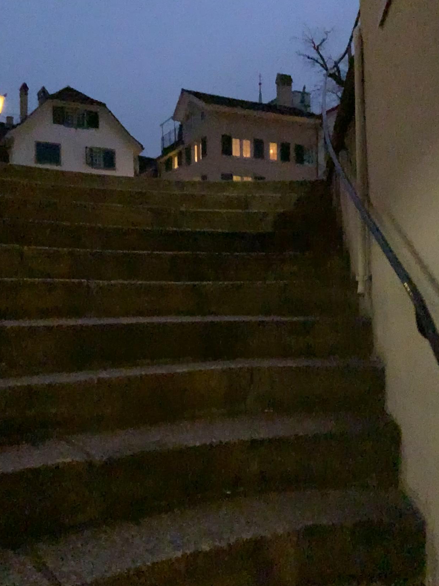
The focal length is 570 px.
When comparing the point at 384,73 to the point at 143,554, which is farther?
the point at 384,73

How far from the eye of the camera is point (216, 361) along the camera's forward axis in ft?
7.30

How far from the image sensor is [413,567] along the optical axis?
1543mm

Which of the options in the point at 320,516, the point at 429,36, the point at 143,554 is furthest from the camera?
the point at 320,516

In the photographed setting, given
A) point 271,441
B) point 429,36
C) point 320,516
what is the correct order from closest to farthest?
point 429,36 < point 320,516 < point 271,441

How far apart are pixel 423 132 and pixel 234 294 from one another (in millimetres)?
1443

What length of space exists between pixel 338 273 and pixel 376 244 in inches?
30.7

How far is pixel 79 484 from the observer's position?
5.07ft

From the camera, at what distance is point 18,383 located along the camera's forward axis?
1836mm

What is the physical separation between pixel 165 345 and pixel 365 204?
1.01 m

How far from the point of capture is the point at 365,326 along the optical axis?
2.52 m

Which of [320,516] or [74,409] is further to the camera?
[74,409]

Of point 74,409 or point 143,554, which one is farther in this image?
point 74,409

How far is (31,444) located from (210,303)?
4.03ft

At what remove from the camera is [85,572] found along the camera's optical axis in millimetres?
1243

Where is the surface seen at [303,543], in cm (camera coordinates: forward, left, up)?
(152, -22, -66)

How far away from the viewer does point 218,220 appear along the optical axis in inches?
140

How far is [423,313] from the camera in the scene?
51.0 inches

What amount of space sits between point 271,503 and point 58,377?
83 cm

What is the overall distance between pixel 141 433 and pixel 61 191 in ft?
7.37

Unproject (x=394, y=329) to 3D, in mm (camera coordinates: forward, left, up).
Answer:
(1967, -604, -127)

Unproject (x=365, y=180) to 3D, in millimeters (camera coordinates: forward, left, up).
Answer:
(2340, -602, 465)

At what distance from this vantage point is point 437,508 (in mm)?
1413
